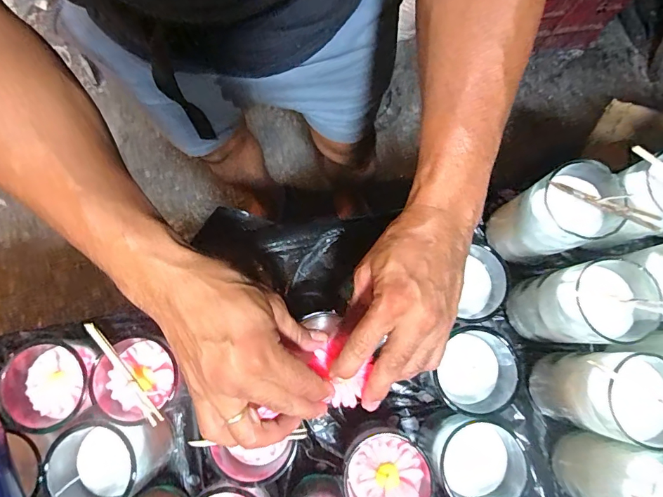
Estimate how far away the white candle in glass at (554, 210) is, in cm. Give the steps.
Opposite edges: (488, 241), (622, 187)
Physical size ≈ 13.3 cm
Size in the image = √((622 − 488)² + (241 − 187)²) = 144 px
Focal length ≈ 420 px
Distance = focal length × physical size / size in the image = 420 × 13.3 / 144 = 38.8 cm
